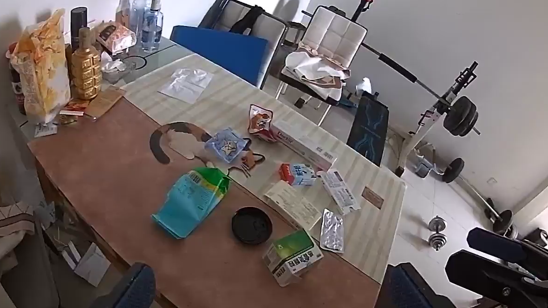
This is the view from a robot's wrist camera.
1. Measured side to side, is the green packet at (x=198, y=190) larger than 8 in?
No
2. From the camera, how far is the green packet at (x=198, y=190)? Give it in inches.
Around 23.8 in
